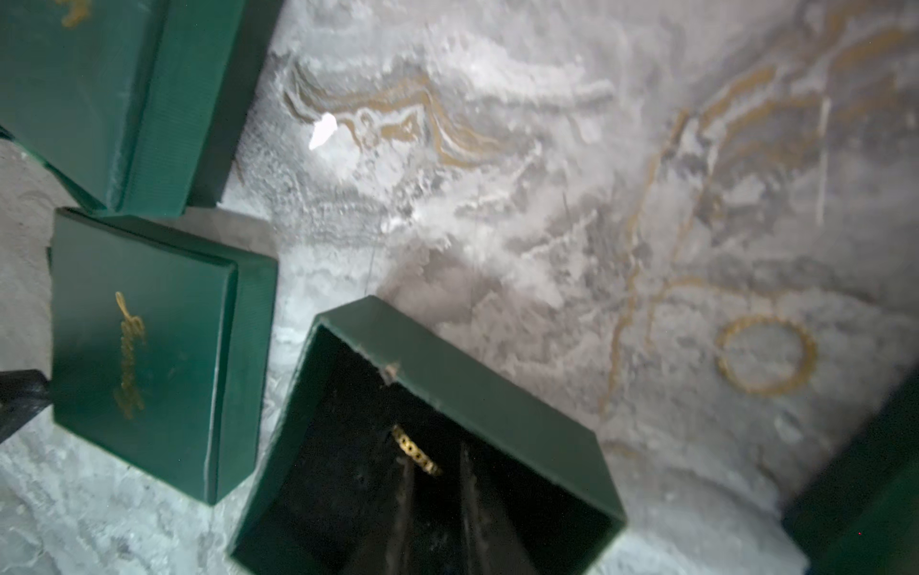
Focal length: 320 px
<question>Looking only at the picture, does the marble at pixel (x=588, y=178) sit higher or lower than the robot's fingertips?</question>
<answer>higher</answer>
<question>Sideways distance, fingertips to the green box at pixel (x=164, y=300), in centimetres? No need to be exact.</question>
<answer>9 centimetres to the left</answer>
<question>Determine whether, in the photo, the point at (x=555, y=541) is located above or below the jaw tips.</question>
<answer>below</answer>
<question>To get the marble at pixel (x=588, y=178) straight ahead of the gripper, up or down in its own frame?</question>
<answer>up</answer>
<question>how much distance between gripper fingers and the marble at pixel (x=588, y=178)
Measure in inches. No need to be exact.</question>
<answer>3 inches</answer>
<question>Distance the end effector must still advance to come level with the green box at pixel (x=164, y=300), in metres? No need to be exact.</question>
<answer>0.03 metres</answer>
